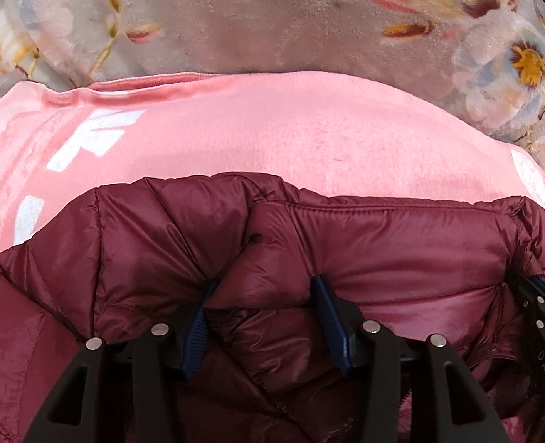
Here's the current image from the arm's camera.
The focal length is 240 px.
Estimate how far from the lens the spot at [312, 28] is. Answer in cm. About 15.6 centimeters from the camera.
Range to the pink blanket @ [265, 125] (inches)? Looks like 6.1 inches.
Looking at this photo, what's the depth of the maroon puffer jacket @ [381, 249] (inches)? It's 4.0 inches away.
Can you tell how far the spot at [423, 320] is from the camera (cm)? I'd say 9.2 centimeters.
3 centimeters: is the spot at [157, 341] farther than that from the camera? Yep.
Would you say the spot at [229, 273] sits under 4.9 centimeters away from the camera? Nope.
